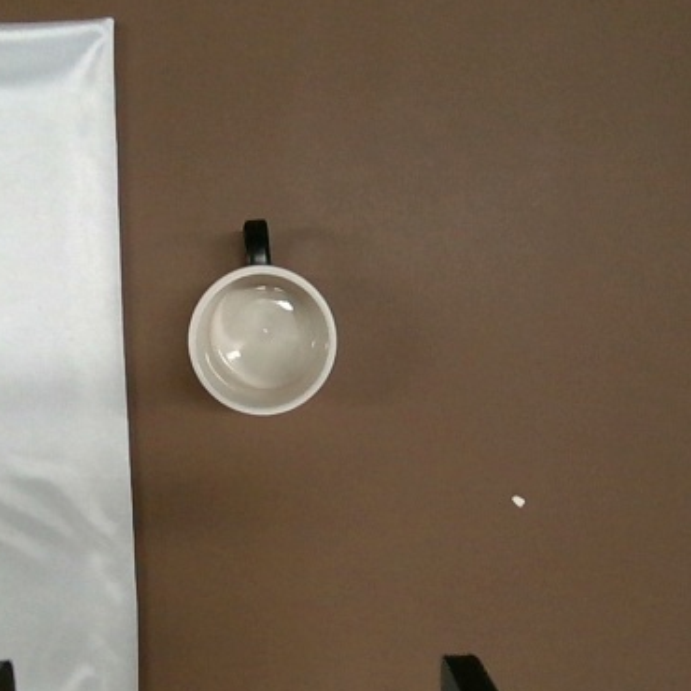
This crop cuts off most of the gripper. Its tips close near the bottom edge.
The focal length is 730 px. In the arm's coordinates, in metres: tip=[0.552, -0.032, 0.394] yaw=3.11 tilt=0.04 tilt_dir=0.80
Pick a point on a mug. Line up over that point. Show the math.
Mug: at (264, 327)
Where the gripper would land: (273, 410)
Error right in the image ≈ -0.006 m
Error up in the image ≈ 0.062 m
Image right, in the arm's axes = (cos(yaw), sin(yaw)) = (cos(3.11), sin(3.11)) = (-1.000, 0.032)
Image up, in the arm's axes = (-sin(yaw), cos(yaw)) = (-0.032, -1.000)
Move = error right * image right + error up * image up = -0.006 * (-1.000, 0.032) + 0.062 * (-0.032, -1.000) = (0.004, -0.062) m
New position = tip + move = (0.552, -0.032) + (0.004, -0.062) = (0.556, -0.094) m
Distance to move = sqrt(0.004^2 + (-0.062)^2) = 0.062 m
Lined up to begin with (within 0.02 m)? 0.062 >= 0.02, so no
